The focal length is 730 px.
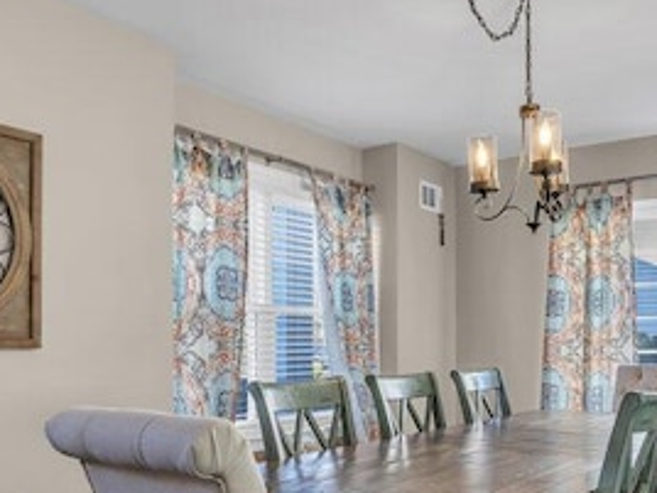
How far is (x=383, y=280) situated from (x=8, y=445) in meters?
2.70

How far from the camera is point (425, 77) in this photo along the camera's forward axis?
12.7 feet

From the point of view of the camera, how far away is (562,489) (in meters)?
1.69

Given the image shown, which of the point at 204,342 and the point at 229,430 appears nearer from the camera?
the point at 229,430

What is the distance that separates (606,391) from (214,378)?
2538 millimetres

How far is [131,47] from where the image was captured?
11.5 ft

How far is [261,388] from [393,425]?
696mm

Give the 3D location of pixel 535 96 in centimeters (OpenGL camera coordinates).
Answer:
(116, 81, -407)

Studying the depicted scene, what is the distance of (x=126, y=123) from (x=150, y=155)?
0.57ft

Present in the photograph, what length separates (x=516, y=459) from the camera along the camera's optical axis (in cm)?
217

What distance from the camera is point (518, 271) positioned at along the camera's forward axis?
517 cm

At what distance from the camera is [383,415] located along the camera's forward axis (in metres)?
2.82

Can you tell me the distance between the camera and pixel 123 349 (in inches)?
132

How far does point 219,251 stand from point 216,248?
20 millimetres

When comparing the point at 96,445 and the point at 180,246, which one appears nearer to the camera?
the point at 96,445

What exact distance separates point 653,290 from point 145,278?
126 inches

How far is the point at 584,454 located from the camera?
223 cm

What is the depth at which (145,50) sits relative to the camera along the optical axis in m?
3.58

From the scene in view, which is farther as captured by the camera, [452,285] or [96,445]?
[452,285]

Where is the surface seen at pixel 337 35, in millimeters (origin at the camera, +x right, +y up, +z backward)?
(61, 918, -3428)

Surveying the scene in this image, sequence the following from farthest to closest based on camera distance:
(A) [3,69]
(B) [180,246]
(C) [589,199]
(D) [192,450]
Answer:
1. (C) [589,199]
2. (B) [180,246]
3. (A) [3,69]
4. (D) [192,450]

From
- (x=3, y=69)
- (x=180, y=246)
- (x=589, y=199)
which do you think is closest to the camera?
(x=3, y=69)

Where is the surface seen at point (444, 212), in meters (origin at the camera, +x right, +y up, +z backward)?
(0.89, 0.24, -5.48)
